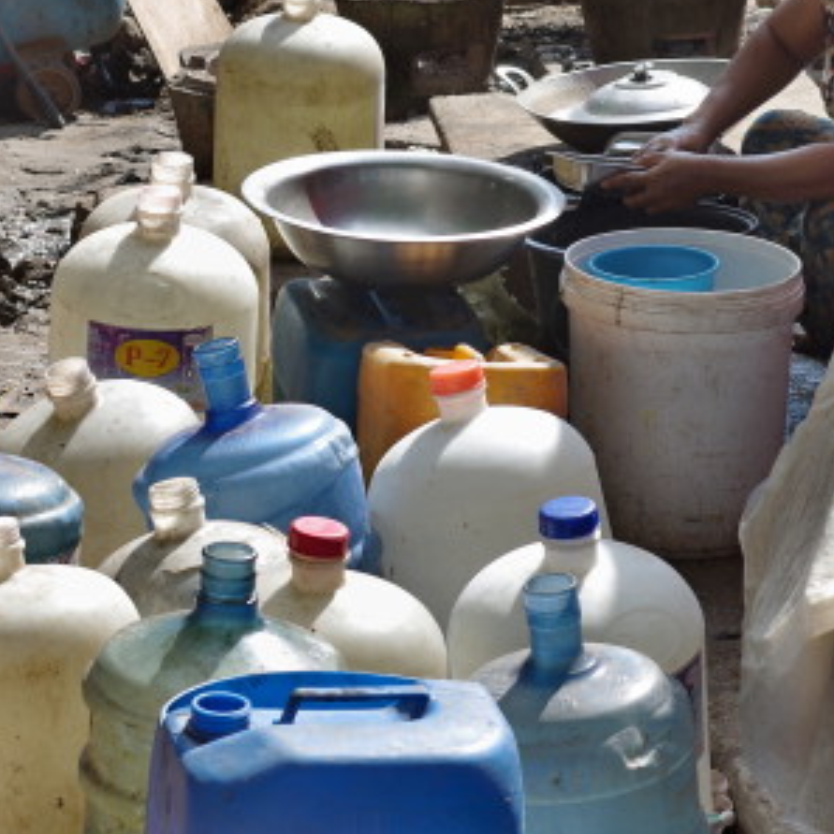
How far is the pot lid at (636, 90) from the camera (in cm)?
556.2
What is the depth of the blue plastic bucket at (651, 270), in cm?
469.5
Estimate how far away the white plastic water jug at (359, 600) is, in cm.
338.5
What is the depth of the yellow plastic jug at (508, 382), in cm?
439.8
